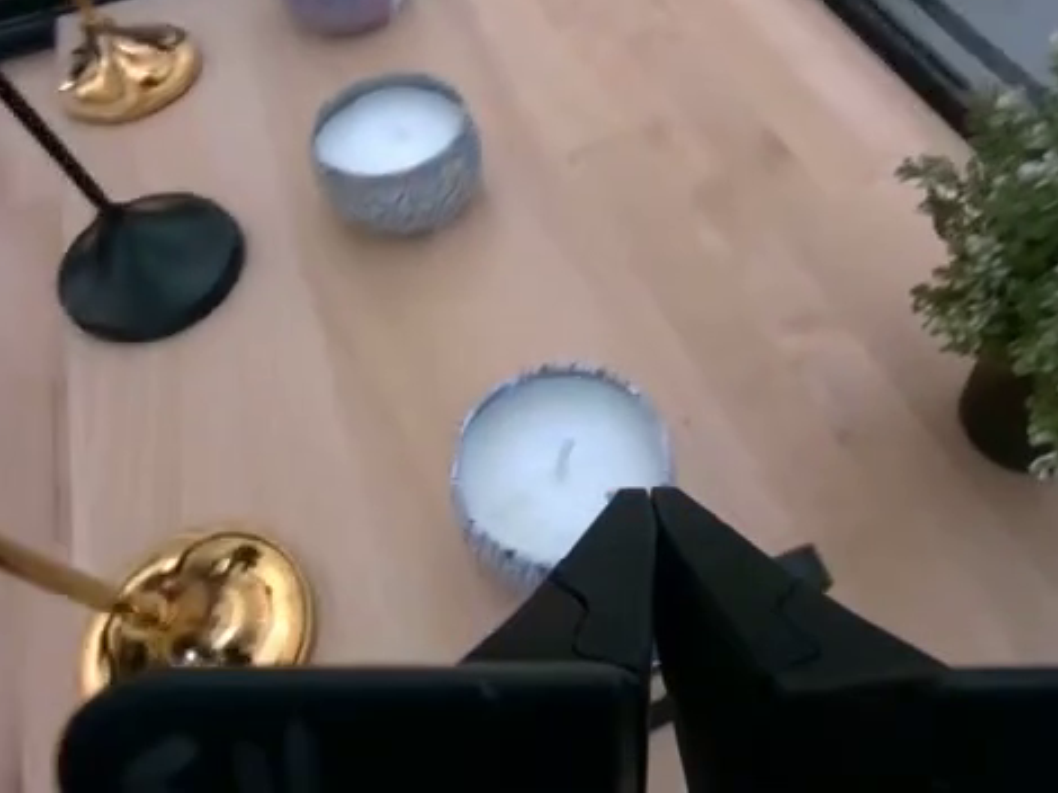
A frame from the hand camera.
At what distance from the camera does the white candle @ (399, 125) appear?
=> Around 27.3 cm
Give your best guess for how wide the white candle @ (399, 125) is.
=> Around 5.3 cm
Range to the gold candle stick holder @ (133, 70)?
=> Around 32.7 cm
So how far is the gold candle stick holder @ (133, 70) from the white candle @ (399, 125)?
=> Around 15.2 cm
